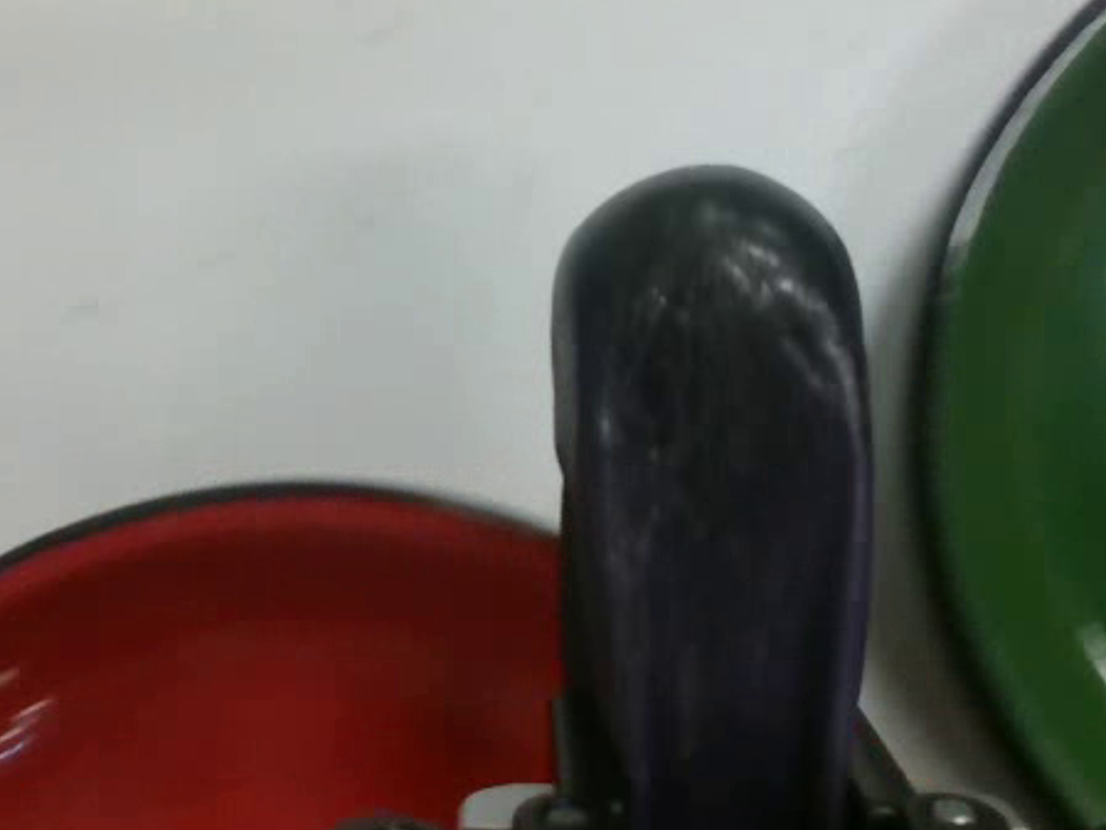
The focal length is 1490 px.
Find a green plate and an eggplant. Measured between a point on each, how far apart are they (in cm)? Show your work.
Green plate: at (1097, 451), depth: about 27.9 cm
Eggplant: at (715, 552), depth: about 15.1 cm
Offset across the image: about 9.4 cm
Depth offset = 27.9 - 15.1 = 12.8 cm
Distance = sqrt(offset across the image^2 + depth offset^2) = sqrt(9.4^2 + 12.8^2) = 15.9 cm
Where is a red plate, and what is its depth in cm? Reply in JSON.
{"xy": [107, 749], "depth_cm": 29.2}
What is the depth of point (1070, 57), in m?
0.271
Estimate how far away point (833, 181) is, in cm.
30.6
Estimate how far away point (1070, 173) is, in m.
0.277
